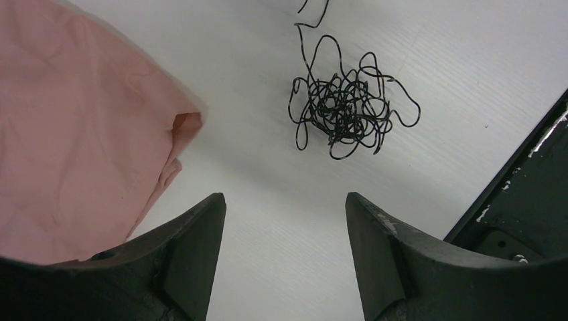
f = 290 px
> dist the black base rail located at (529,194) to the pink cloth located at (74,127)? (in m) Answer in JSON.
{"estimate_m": 0.415}
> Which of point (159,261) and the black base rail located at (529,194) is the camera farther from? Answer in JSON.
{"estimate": "black base rail located at (529,194)"}
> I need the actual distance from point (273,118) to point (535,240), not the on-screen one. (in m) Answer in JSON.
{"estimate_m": 0.255}
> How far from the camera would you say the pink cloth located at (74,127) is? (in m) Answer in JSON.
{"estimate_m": 0.270}
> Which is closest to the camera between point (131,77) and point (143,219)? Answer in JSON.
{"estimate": "point (131,77)"}
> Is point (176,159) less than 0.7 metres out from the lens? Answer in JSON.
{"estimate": true}
